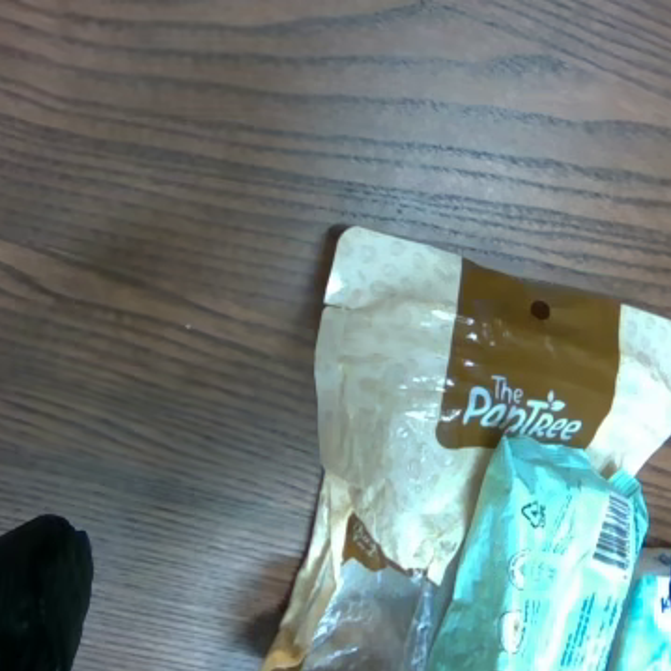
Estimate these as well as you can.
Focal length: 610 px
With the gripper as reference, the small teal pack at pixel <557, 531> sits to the right.
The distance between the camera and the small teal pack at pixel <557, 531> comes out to twenty centimetres.
